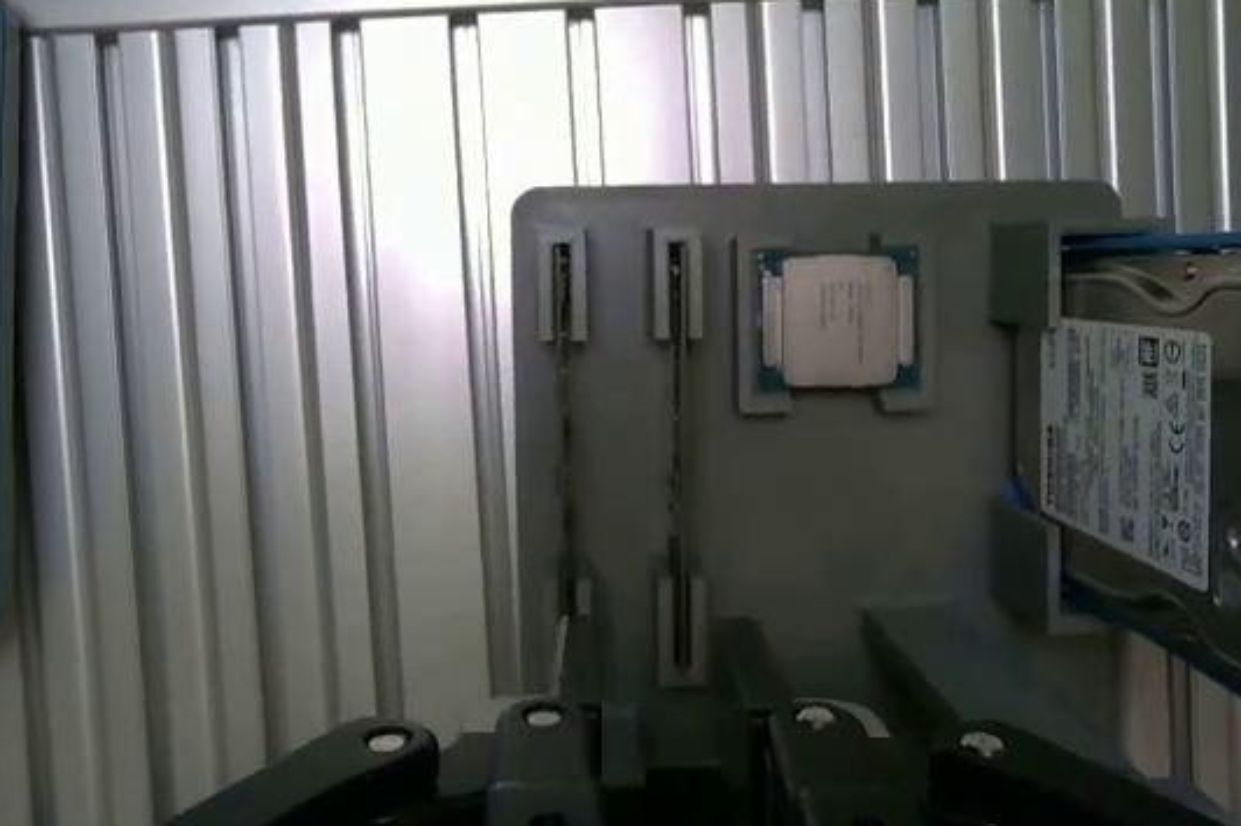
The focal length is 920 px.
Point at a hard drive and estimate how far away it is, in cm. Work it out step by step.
Position in the image: (1179, 418)
Opposite edges: (1176, 236), (1176, 652)
Size in the image = 652 - 236 = 416 px
Physical size ≈ 10.6 cm
Depth = focal length × physical size / size in the image = 920 × 10.6 / 416 = 23.4 cm
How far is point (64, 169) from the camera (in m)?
0.307
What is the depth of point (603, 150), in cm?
31.3
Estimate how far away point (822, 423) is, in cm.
30.9
